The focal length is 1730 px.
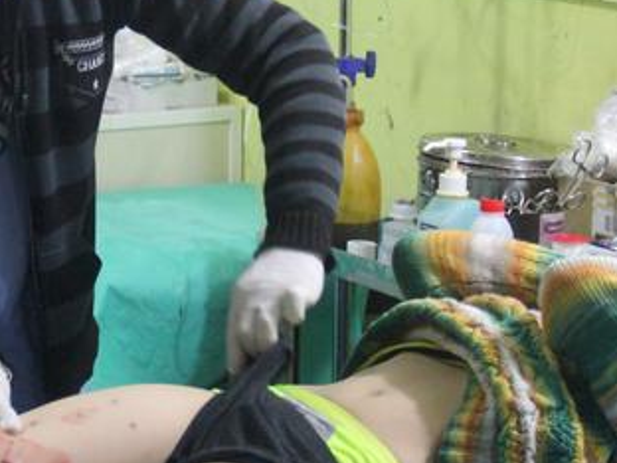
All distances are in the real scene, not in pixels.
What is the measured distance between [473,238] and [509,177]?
0.59 meters

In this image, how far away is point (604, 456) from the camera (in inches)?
71.5

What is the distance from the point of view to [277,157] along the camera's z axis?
5.86 feet

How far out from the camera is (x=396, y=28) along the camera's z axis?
3.27m

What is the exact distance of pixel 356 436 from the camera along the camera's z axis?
5.89ft

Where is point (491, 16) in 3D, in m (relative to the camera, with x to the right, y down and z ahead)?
(0.32, -0.38, 3.04)

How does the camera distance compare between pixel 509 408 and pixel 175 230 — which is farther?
pixel 175 230

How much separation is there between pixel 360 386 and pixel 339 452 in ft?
0.53

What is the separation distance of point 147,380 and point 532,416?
48.7 inches

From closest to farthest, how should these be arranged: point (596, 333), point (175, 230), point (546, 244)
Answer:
point (596, 333)
point (546, 244)
point (175, 230)

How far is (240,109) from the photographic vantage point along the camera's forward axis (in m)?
3.62

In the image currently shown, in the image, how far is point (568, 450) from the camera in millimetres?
1777

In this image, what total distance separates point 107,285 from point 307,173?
117 cm

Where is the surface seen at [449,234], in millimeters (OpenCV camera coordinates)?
(169, 4, 2074)

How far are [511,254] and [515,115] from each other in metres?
1.02

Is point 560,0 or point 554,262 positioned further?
point 560,0

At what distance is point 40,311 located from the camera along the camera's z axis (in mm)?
1887

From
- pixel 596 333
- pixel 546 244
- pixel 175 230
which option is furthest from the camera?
pixel 175 230

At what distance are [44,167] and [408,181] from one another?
5.21 feet

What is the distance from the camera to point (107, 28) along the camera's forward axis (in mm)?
1841

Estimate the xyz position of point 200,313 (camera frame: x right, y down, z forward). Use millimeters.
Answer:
(-184, 140, 2964)

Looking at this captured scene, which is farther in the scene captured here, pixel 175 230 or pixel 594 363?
pixel 175 230

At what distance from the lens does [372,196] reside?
2864 mm
